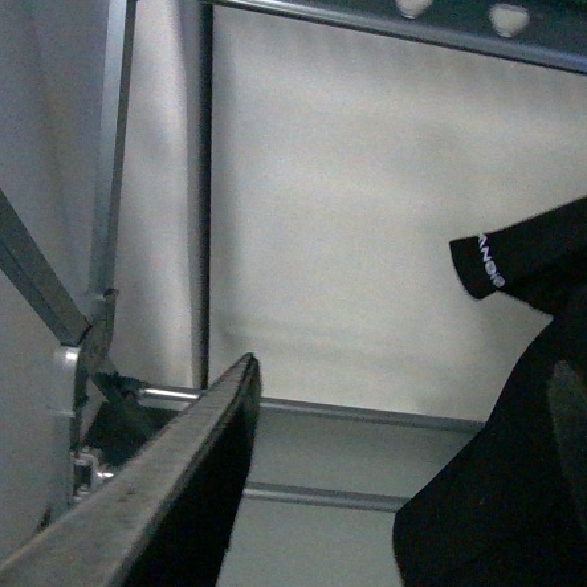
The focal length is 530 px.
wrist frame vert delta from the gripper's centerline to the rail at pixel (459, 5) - 5.3 centimetres up.
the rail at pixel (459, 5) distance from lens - 26.5 centimetres.
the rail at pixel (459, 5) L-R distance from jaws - 4.4 centimetres to the right.
